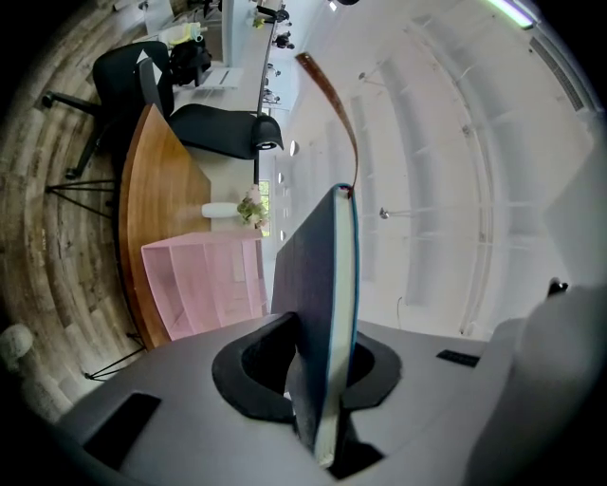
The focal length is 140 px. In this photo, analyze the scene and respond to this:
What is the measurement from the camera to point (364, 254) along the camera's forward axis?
348.7cm

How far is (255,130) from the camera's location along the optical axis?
658 mm

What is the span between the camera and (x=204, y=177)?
0.620 meters

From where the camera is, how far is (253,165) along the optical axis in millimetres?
805

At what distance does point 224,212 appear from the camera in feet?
2.083

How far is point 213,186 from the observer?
73.1 cm

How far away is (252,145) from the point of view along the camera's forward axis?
24.62 inches

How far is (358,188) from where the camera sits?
11.878ft

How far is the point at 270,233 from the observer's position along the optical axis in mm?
6406
